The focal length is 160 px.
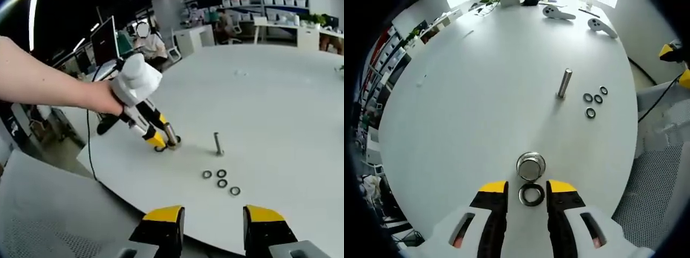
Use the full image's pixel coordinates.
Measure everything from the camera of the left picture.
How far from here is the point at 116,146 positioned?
481 millimetres

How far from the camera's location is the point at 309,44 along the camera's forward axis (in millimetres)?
1572

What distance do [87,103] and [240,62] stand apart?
0.710 m

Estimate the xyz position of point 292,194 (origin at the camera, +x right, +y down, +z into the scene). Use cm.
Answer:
(19.5, 11.0, 18.8)

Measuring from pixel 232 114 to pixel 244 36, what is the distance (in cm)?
474.9

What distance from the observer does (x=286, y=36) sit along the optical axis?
3.103 m

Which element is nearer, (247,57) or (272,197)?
(272,197)

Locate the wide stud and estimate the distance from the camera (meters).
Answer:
[171, 135], 0.356 meters

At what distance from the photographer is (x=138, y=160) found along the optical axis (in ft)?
1.288

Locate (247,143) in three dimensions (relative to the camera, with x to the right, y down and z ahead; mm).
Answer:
(159, 31, 308)

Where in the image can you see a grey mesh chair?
(54, 219)

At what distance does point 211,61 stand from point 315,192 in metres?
0.800

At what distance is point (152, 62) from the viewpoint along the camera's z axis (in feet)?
7.621

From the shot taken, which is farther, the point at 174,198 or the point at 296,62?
the point at 296,62

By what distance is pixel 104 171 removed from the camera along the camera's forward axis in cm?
41.5

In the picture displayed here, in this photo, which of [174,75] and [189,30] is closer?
[174,75]

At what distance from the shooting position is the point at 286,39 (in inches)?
124.54

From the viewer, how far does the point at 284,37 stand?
10.390ft

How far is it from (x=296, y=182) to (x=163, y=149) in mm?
302
